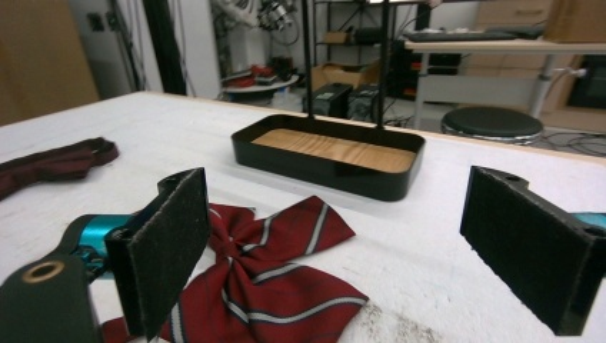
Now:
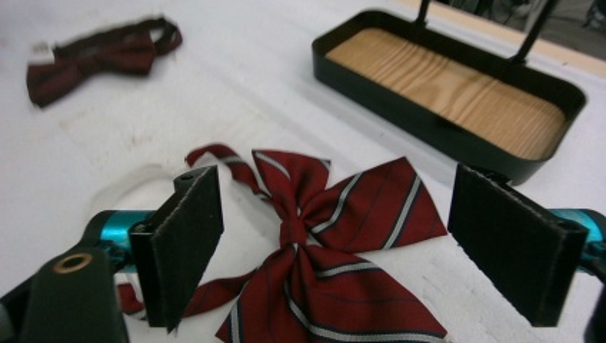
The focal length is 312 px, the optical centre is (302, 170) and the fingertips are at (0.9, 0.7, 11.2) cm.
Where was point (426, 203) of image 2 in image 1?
[335, 218]
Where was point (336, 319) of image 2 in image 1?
[273, 306]
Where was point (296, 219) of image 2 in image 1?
[229, 242]
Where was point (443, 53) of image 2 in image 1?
[332, 135]
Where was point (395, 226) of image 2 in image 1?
[312, 237]
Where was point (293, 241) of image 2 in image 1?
[228, 256]
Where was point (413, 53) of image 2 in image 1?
[310, 138]
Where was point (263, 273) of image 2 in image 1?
[202, 281]
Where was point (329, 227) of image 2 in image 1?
[259, 247]
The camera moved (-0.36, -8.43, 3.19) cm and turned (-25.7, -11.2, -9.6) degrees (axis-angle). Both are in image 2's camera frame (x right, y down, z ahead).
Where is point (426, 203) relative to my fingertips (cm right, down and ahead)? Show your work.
Same point in image 1: (335, 218)
Lens distortion: small
With the camera's turn undone = (335, 218) rotated by (25.7, 11.2, 9.6) degrees = (405, 85)
Disparity in y = 85 - 203 = -118 px
Pixels from centre = 85 - 170 = -85 px
Depth = (focal length * move down - pixels from centre * move ahead) / disparity = (312 * (-8.43) - (-85) * 3.19) / (-118) = (-2630.16 - (-271.15)) / (-118) = -2359.01 / (-118) = 20.0 cm
Right of the camera = (x - centre x) * depth / focal length = (426 - 302) * 20.0 / 312 = 7.9 cm
Down from the camera = (y - centre y) * depth / focal length = (203 - 170) * 20.0 / 312 = 2.1 cm
Offset = (right, down, depth) - fingertips = (7.9, 2.1, 20.0) - (0.9, 0.7, 11.2) = (7.0, 1.4, 8.8) cm
If I closed now, would that point be between the fingertips? no
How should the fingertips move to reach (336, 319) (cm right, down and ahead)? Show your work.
Same point in image 1: (273, 306)
Lens distortion: small
With the camera's turn undone = (273, 306) rotated by (25.7, 11.2, 9.6) degrees = (326, 157)
Disparity in y = 157 - 319 = -162 px
Pixels from centre = 157 - 170 = -13 px
Depth = (focal length * move down - pixels from centre * move ahead) / disparity = (312 * (-8.43) - (-13) * 3.19) / (-162) = (-2630.16 - (-41.47)) / (-162) = -2588.69 / (-162) = 16.0 cm
Right of the camera = (x - centre x) * depth / focal length = (336 - 302) * 16.0 / 312 = 1.7 cm
Down from the camera = (y - centre y) * depth / focal length = (319 - 170) * 16.0 / 312 = 7.6 cm
Offset = (right, down, depth) - fingertips = (1.7, 7.6, 16.0) - (0.9, 0.7, 11.2) = (0.8, 6.9, 4.8) cm
If I closed now, would that point be between the fingertips? no
